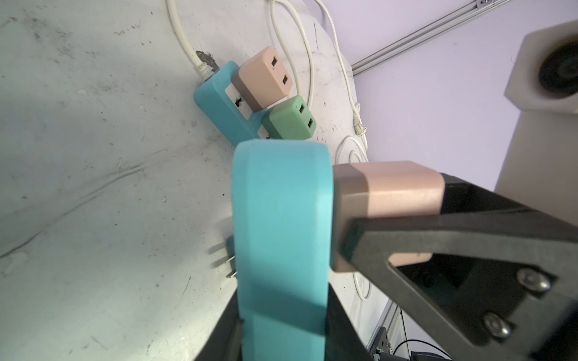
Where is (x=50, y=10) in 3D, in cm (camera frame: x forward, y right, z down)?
(12.6, -15.2, -10.2)

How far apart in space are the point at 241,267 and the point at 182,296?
134mm

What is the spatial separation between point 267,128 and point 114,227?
0.514 feet

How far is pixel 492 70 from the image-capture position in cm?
58.1

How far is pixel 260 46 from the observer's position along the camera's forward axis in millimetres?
306

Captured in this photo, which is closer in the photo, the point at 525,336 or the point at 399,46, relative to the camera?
the point at 525,336

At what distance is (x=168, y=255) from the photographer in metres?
0.160

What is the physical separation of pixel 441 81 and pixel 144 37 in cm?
77.4

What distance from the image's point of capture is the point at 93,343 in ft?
0.393

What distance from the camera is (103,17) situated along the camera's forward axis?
0.149m

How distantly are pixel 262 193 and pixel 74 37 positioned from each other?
0.181 metres

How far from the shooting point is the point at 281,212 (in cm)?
6.2

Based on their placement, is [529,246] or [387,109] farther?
[387,109]

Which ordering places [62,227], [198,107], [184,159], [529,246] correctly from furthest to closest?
1. [198,107]
2. [184,159]
3. [62,227]
4. [529,246]

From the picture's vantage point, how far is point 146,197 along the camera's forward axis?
0.154 m

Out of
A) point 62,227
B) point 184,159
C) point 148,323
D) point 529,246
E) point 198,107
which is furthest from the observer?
point 198,107

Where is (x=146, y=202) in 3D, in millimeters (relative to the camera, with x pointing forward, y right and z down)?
(154, -107, 16)

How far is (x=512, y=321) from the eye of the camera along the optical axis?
0.260 ft

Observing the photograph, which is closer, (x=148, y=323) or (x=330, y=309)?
(x=330, y=309)

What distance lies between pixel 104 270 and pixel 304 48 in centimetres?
45.9

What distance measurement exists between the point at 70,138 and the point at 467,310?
0.746 feet

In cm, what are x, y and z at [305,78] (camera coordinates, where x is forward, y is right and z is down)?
(41.1, 3.1, -19.0)

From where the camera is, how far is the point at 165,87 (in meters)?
0.179
